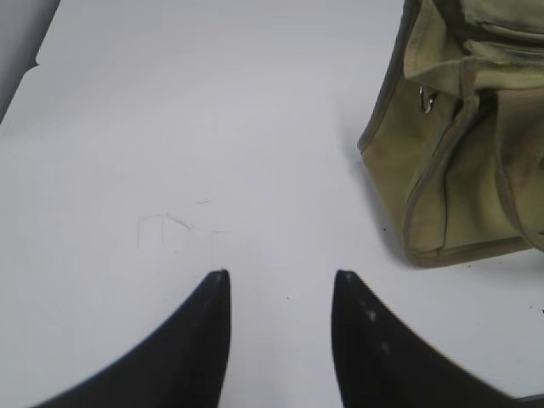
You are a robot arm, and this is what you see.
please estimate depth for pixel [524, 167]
29.6 cm
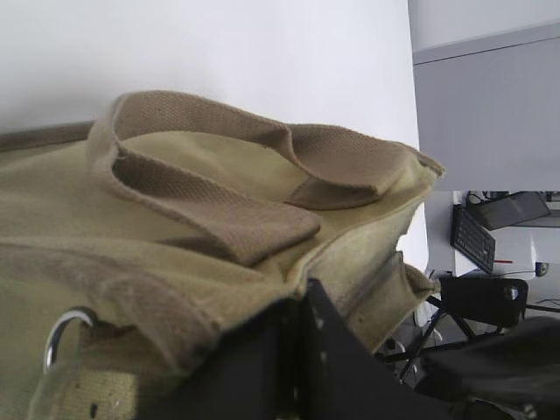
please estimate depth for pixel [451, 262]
140.1 cm
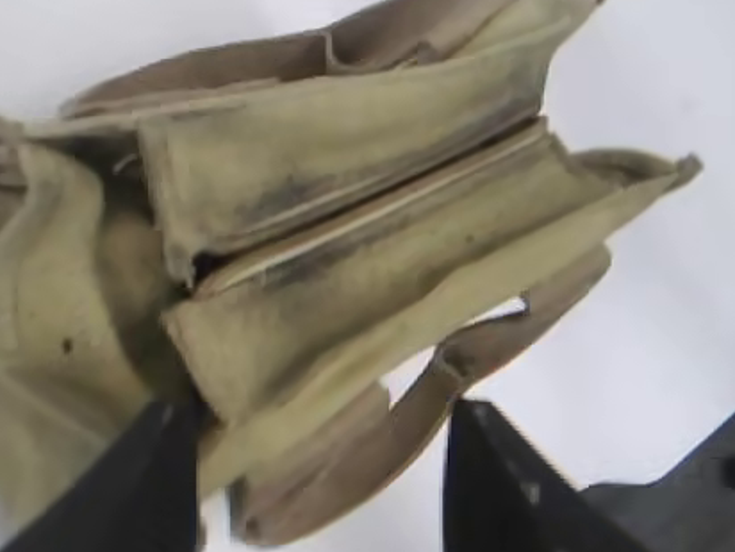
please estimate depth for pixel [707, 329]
57.1 cm
